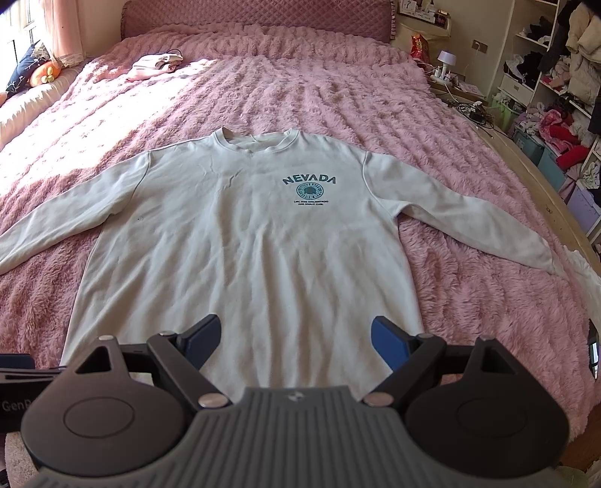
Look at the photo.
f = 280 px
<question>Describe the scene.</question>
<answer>A pale long-sleeved sweatshirt lies spread out on a bed with a fluffy pink cover, with dark gripper jaws with blue pads in the foreground. A pink quilted headboard is at the far end, and shelves with clothes and bins stand on the right. Sunlight falls across the left side of the bed.</answer>
<question>What's the distance from my viewpoint to pixel (529, 227)? [cm] Answer in a sentence.</question>
<answer>From where the picture was taken, pixel (529, 227) is about 47.1 cm away.</answer>
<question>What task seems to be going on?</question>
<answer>Probably folding a sweatshirt.</answer>
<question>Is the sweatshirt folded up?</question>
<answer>No, it's spread out flat.</answer>
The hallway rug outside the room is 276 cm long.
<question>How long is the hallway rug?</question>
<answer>276 cm.</answer>
<question>pixel (440, 149) vs the small folded pink-white garment @ (156, 66), which is further away
Answer in a sentence.</question>
<answer>Of pixel (440, 149) and the small folded pink-white garment @ (156, 66), the more distant from the viewpoint is the small folded pink-white garment @ (156, 66).</answer>
